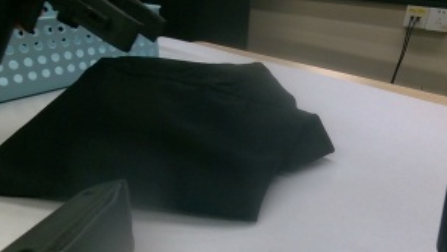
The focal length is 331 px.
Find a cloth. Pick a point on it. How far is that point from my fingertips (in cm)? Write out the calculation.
Where the fingertips would meet: at (281, 189), depth ≈ 11.2 cm
Cloth: at (164, 132), depth ≈ 24.6 cm
Ahead = object depth − fingertip depth = 24.6 − 11.2 = 13.4 cm
Right of the fingertips ≈ -7.7 cm
Down from the fingertips ≈ -3.4 cm
Straight-line distance = √(ahead² + right² + down²) = √(13.4² + (-7.7)² + (-3.4)²) = 15.8 cm
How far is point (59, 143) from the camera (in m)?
0.246
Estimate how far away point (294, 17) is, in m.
1.569
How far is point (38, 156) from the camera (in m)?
0.243
